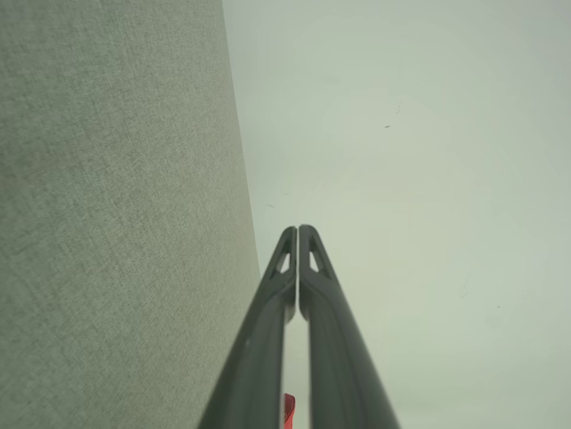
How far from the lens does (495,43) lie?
37.9 centimetres

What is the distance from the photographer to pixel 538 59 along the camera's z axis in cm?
38.0

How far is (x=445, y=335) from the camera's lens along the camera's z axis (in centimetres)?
53.7

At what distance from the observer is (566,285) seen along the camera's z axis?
1.545 feet

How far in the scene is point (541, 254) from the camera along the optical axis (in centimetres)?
45.3

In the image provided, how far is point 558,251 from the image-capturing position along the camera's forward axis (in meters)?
0.45

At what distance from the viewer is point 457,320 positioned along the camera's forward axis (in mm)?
526
